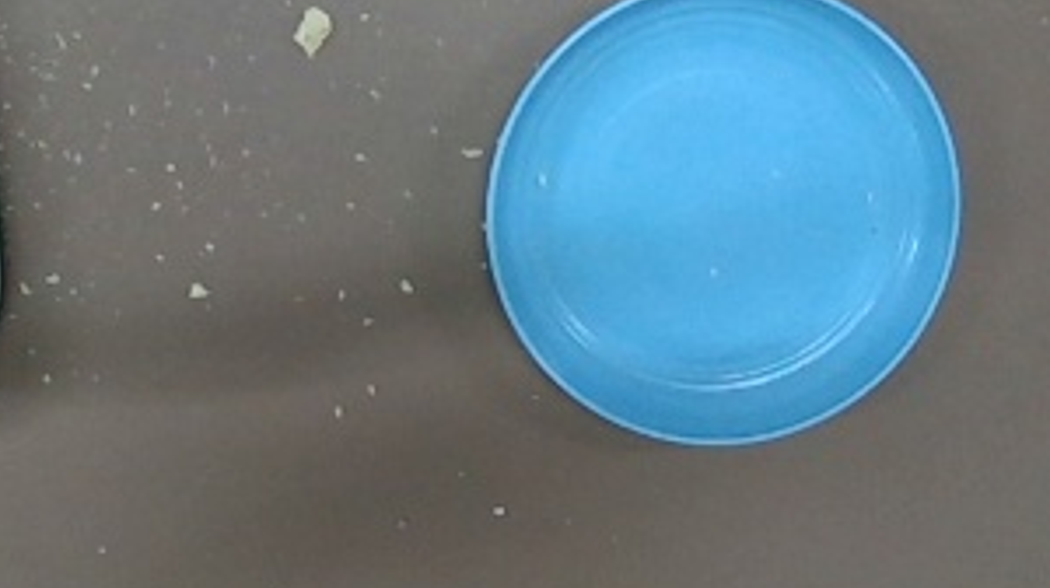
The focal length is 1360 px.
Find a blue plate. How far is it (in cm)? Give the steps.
Pixel: (722, 194)
Edge pixels: (488, 210), (957, 210)
Apparent size = 957 - 488 = 469 px
True size ≈ 19.8 cm
Depth = focal length · true size / apparent size = 1360 · 19.8 / 469 = 57.4 cm
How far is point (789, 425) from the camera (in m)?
0.578
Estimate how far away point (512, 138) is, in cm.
55.8
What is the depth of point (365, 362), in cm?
58.8
